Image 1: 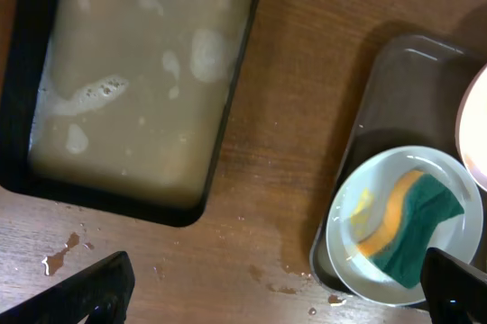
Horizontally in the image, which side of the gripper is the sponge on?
Right.
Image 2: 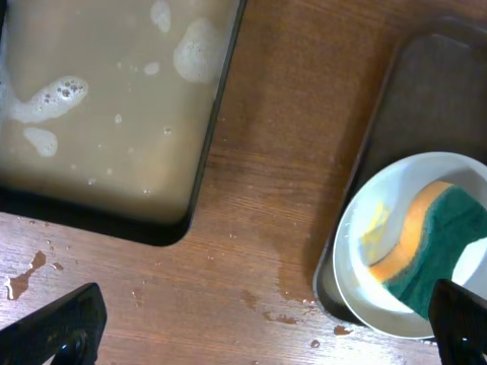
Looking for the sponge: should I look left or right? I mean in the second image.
Right.
